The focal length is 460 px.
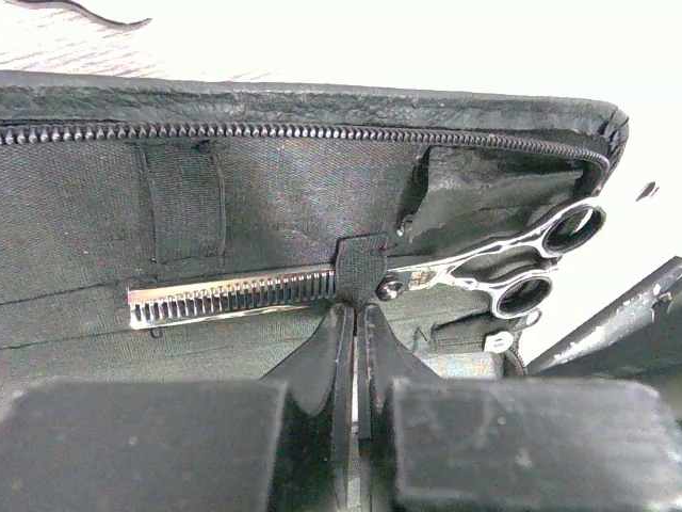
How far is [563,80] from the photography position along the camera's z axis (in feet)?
0.715

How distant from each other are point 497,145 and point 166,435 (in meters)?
0.107

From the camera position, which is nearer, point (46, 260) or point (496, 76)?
point (46, 260)

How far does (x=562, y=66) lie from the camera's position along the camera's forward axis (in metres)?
0.216

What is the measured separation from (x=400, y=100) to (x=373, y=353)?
5.8cm

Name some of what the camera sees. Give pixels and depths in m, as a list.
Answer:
- open black pouch [48,224]: 0.113 m
- toothed scissors [250,297]: 0.136 m
- strap [361,280]: 0.140 m

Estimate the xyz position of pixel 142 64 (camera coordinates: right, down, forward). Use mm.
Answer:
(-58, -56, 137)

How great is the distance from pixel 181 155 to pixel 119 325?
0.184 feet

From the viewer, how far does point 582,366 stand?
11.2cm

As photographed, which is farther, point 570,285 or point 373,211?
point 570,285

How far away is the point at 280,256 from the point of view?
5.19 inches

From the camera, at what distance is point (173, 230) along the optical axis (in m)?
0.120

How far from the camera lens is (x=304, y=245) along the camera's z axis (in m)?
0.131

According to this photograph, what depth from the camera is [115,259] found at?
0.398ft

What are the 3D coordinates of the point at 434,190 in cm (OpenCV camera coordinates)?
(2.5, -1.7, 12.1)

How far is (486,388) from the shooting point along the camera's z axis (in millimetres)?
34

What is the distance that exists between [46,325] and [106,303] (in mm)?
17

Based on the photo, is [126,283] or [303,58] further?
[303,58]
